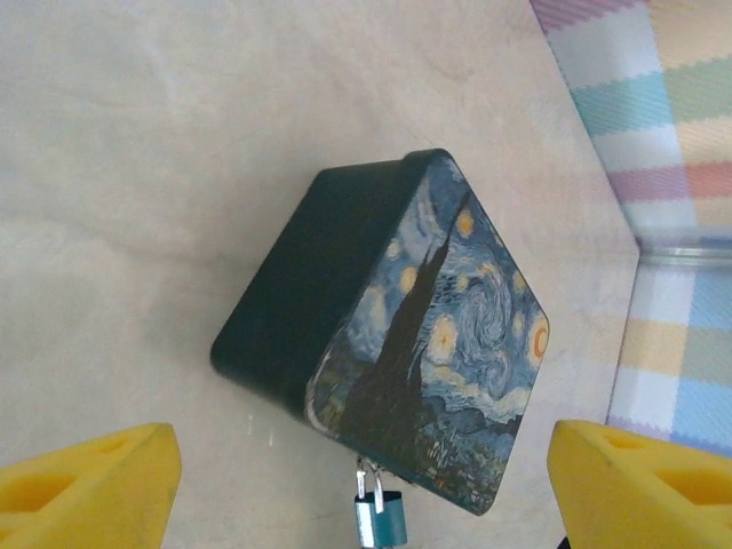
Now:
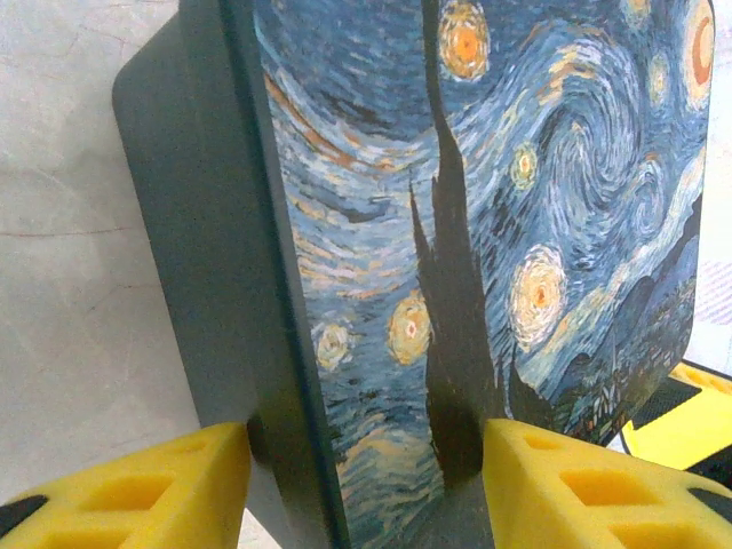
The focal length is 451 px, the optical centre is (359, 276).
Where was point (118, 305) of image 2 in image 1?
[204, 334]
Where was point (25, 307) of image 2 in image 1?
[164, 323]
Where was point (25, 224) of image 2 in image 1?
[179, 281]
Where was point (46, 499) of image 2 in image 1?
on the gripper
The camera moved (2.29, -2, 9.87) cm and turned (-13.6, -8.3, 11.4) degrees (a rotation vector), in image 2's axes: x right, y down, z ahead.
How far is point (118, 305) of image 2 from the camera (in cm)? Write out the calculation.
Same point in image 1: (204, 334)
Lens distortion: small
Without the rotation = (204, 334) rotated by (13.6, 8.3, -11.4) degrees = (278, 249)
Shift in x = 278 - 118 = 160 px
Pixels from centre = 278 - 359 = -81 px
Depth = (focal length * move right - pixels from centre * move ahead) / shift = (451 * 2.29 - (-81) * 9.87) / 160 = (1032.79 - (-799.47)) / 160 = 1832.26 / 160 = 11.5 cm
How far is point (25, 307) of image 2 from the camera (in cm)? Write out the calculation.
Same point in image 1: (164, 323)
Lens distortion: small
Without the rotation = (164, 323) rotated by (13.6, 8.3, -11.4) degrees = (240, 246)
Shift in x = 240 - 25 = 215 px
Pixels from centre = 240 - 359 = -119 px
Depth = (focal length * move right - pixels from centre * move ahead) / shift = (451 * 2.29 - (-119) * 9.87) / 215 = (1032.79 - (-1174.53)) / 215 = 2207.32 / 215 = 10.3 cm
